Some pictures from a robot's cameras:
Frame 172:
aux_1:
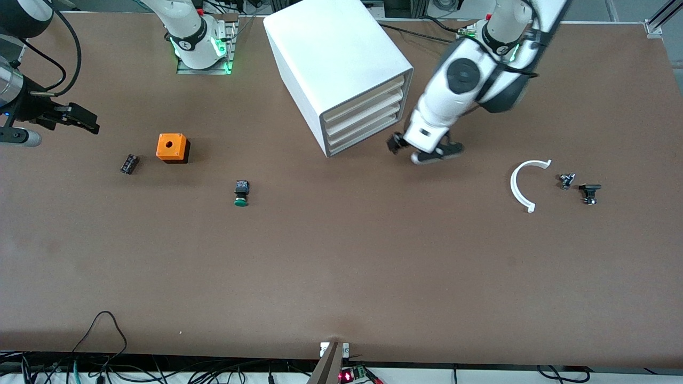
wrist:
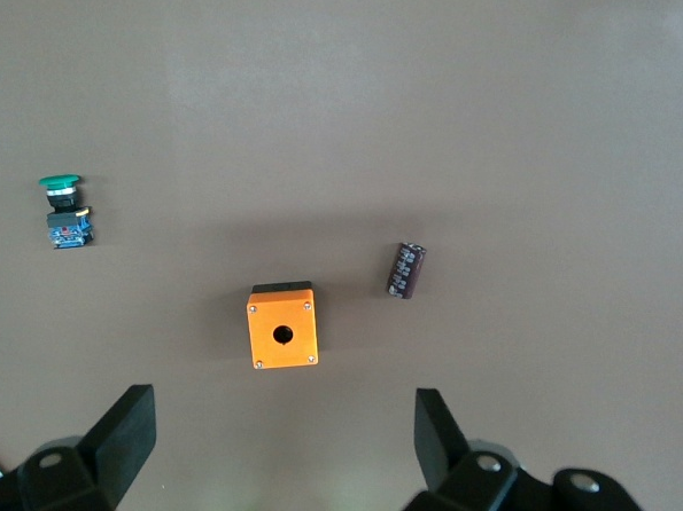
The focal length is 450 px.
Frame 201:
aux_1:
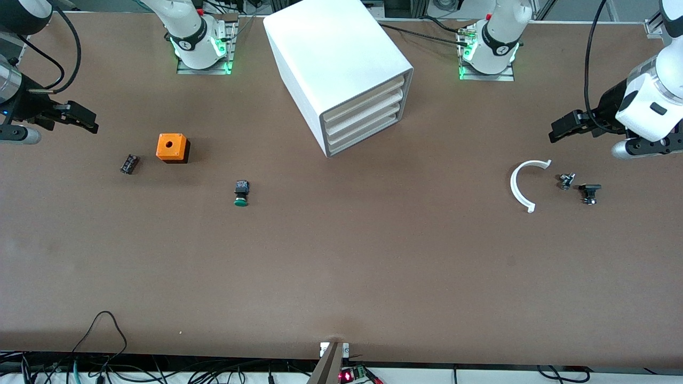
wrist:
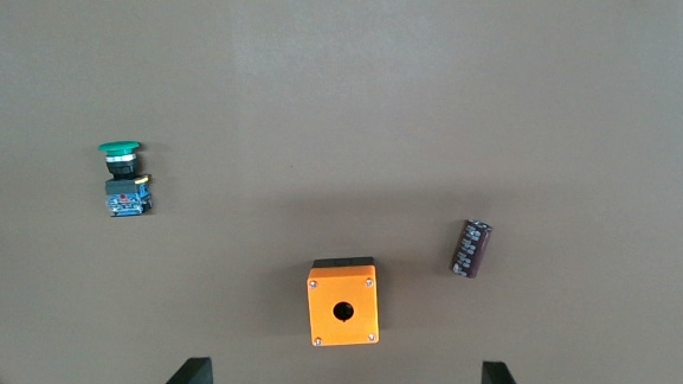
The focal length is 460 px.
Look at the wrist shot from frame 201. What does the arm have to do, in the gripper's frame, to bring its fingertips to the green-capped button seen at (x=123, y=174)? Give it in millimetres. Left 260 mm, up 55 mm and forward 331 mm.
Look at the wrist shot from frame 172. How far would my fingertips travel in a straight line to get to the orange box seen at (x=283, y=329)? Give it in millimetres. 337 mm.
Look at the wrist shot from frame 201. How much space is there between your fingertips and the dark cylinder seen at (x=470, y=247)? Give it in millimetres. 375 mm.
